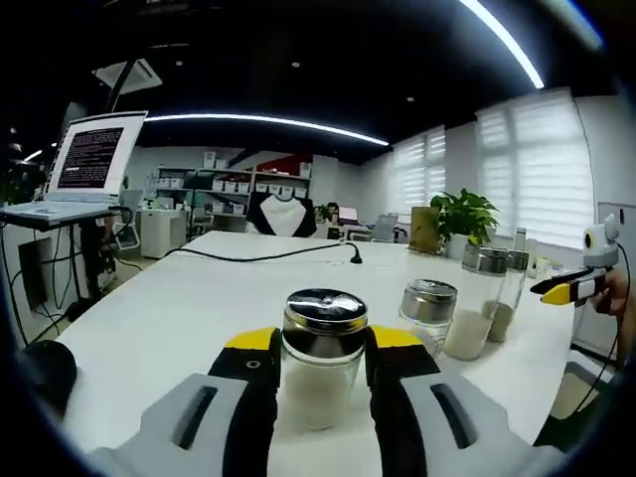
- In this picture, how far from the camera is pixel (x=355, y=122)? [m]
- Estimated at 3.519 m.
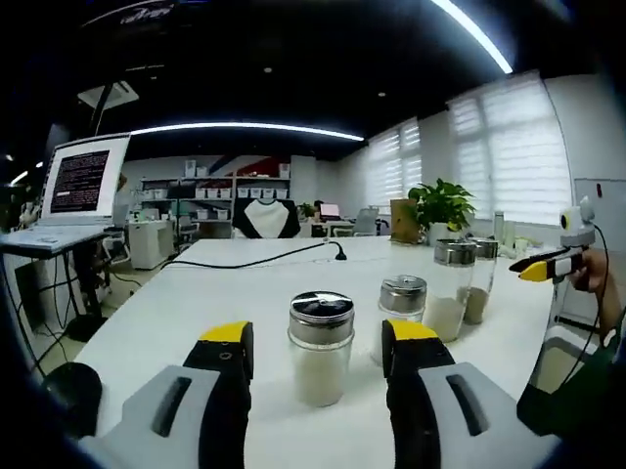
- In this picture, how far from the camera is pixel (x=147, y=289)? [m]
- Estimated at 0.281 m.
